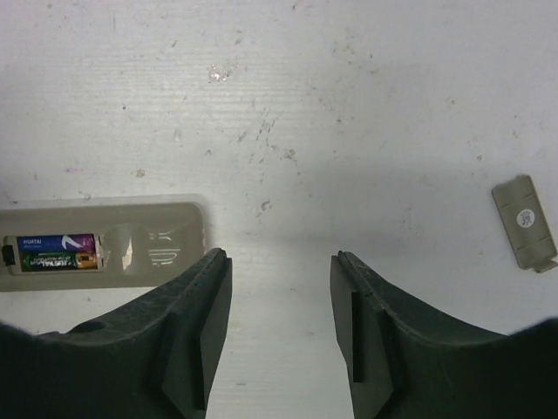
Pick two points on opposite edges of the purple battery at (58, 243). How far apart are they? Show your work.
Physical span ≈ 4.4 cm
Edges: (17, 243), (94, 243)
Span in pixels = 94 - 17 = 77 px
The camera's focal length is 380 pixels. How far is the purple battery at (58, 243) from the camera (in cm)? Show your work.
Distance from the camera = focal length * physical span / span in pixels = 380 * 4.4 / 77 = 21.7 cm
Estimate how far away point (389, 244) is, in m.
0.233
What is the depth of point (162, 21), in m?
0.213
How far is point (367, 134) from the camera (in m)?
0.223
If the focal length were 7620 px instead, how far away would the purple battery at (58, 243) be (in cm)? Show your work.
Distance from the camera = focal length * physical span / span in pixels = 7620 * 4.4 / 77 = 435.4 cm
